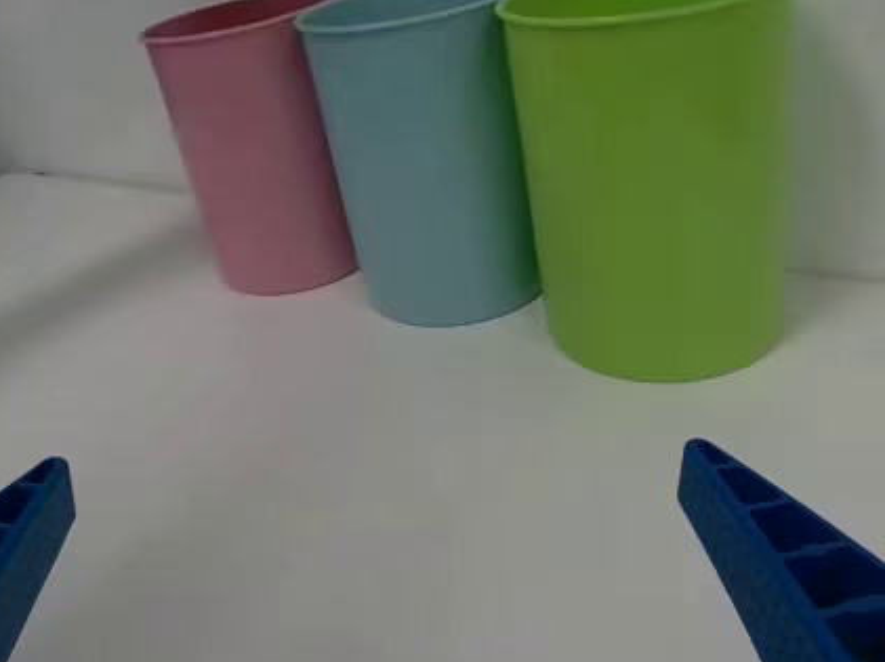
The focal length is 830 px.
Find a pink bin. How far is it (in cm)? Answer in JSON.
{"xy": [242, 104], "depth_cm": 56.3}
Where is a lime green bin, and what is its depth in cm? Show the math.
Location: (654, 137)
Edges: (526, 168), (785, 168)
Apparent size = 785 - 526 = 259 px
Physical size ≈ 13.0 cm
Depth = focal length * physical size / apparent size = 830 * 13.0 / 259 = 41.7 cm
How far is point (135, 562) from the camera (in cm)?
40.5
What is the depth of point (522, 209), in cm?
53.5
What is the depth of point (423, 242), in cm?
53.1
